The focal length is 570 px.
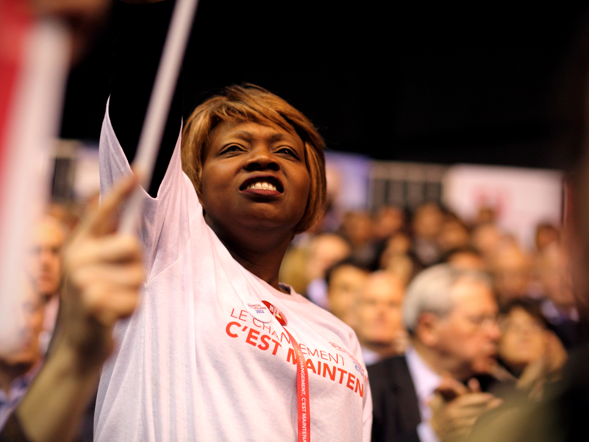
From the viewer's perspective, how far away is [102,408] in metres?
1.09

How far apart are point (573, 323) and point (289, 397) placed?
2.55 metres

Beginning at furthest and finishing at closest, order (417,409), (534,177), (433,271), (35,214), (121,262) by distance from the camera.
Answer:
1. (534,177)
2. (433,271)
3. (417,409)
4. (121,262)
5. (35,214)

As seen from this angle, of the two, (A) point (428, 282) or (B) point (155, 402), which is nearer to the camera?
(B) point (155, 402)

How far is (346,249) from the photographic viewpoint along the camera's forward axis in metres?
4.10

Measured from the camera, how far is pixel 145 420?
3.37ft

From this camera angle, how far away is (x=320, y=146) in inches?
62.4

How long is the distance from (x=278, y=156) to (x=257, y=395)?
59 centimetres

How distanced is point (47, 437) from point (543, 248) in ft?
16.3

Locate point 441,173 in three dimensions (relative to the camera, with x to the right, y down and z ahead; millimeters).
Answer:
(2070, -678, 8054)

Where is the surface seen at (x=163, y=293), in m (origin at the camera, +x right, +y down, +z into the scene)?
(-0.26, 0.14, 1.10)

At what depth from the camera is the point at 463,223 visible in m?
5.20

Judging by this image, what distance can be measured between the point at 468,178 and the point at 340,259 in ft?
15.4

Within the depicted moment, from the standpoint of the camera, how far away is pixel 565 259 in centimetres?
56

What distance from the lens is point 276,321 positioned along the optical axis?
1.20 metres

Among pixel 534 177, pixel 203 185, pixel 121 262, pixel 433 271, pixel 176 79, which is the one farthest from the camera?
pixel 534 177

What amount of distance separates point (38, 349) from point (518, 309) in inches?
90.4

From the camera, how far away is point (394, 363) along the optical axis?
7.60 feet

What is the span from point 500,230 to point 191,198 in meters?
5.08

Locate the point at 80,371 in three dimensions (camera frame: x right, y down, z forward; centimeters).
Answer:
(-20, 14, 54)

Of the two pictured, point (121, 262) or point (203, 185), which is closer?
point (121, 262)

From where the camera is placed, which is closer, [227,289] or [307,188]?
[227,289]

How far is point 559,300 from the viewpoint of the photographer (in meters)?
3.52
